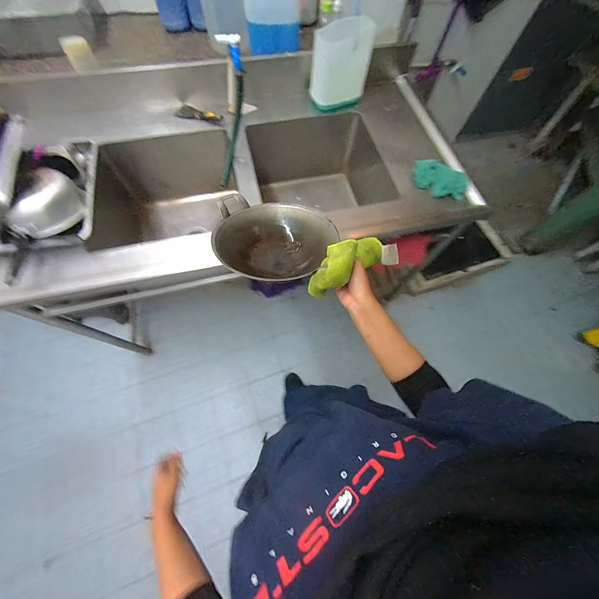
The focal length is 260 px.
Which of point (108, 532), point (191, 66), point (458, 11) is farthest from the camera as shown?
point (458, 11)

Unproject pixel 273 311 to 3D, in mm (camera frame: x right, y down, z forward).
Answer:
(-151, 70, 1457)

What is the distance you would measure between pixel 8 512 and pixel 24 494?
69mm

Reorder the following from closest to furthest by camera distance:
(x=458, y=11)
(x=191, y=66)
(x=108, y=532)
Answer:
(x=191, y=66) → (x=108, y=532) → (x=458, y=11)

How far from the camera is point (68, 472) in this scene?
124.7 centimetres

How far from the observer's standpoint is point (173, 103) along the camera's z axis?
978 mm

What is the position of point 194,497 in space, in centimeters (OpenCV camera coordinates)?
(-48.6, 91.7, 118.8)

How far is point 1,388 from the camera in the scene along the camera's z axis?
1.301 metres

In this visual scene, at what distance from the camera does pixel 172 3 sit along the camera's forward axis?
3.407ft

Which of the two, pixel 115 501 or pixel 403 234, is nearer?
pixel 403 234

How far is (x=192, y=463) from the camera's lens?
1.269 metres

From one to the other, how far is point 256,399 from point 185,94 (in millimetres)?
1389

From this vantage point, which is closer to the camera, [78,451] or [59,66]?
[59,66]

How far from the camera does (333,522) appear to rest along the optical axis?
22.1 centimetres

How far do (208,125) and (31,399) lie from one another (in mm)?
1590

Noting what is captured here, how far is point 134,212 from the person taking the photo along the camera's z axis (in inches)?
40.17

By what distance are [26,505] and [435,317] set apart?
2.288m

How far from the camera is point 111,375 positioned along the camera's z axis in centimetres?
139.6

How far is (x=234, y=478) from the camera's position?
1212 millimetres

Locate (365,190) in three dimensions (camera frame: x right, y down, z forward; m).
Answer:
(0.320, -0.524, 1.233)

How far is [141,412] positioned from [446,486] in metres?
1.578

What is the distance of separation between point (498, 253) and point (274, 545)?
6.596 ft

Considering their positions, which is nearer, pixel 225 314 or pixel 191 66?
pixel 191 66
